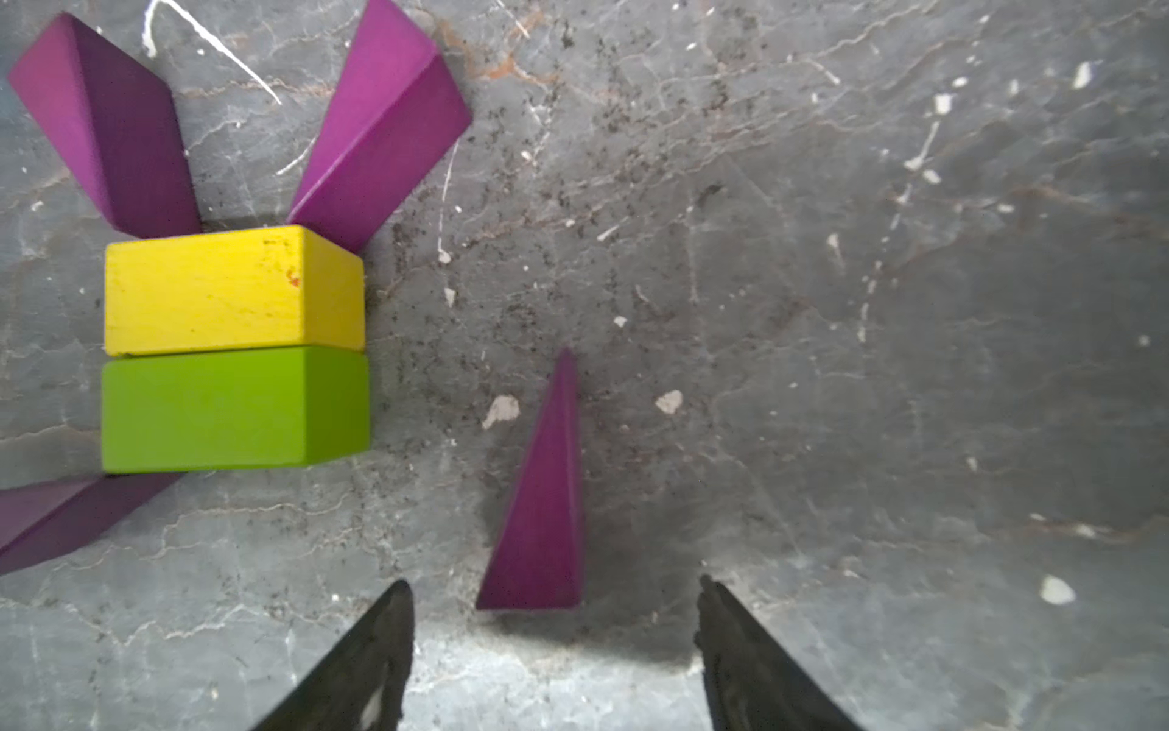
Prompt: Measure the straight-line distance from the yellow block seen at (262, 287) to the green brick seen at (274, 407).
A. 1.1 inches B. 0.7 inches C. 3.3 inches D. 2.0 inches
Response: A

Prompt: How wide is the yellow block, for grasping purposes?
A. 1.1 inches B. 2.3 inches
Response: A

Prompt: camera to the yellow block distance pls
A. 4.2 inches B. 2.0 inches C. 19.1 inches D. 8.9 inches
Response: A

